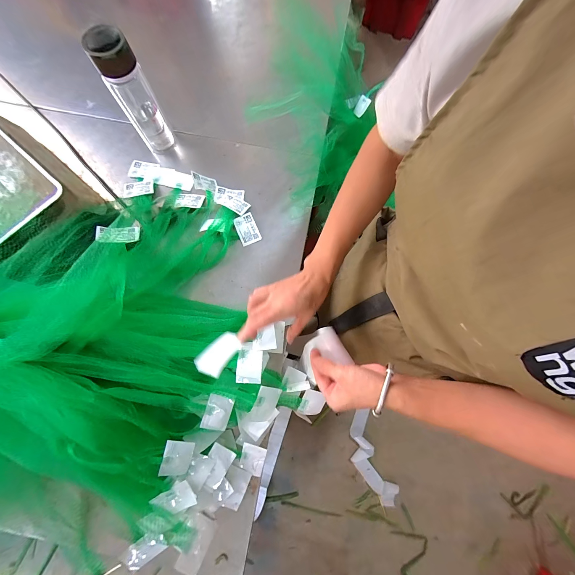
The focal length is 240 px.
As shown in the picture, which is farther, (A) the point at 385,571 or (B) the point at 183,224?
(A) the point at 385,571

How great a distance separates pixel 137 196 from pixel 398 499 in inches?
59.39

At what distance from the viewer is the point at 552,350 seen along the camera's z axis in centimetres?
15.9

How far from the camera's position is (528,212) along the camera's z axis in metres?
0.15

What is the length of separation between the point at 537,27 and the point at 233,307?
0.46 m

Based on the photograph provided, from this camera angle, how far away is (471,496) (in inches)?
43.53

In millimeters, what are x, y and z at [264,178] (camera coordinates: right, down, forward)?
(-51, -244, 545)

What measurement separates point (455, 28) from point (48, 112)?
815mm

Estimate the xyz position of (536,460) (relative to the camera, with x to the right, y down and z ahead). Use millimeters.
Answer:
(242, 167, 236)

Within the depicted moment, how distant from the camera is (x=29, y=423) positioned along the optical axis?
1.040 feet

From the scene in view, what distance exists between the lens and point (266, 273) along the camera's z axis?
499 millimetres

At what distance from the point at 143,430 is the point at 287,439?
94.4cm

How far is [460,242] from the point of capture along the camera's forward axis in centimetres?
19.2

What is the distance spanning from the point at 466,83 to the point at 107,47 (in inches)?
19.26

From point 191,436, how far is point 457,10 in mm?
562

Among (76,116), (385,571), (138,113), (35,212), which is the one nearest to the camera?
(35,212)

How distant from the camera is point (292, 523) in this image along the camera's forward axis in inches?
42.64

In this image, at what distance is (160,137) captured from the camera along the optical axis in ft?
1.78

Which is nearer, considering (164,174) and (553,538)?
(164,174)

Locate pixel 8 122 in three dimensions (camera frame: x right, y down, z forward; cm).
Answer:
(-57.3, -33.7, 49.8)

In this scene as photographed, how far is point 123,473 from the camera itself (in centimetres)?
33.8

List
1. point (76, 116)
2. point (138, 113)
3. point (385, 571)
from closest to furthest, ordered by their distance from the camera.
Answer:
point (138, 113)
point (76, 116)
point (385, 571)
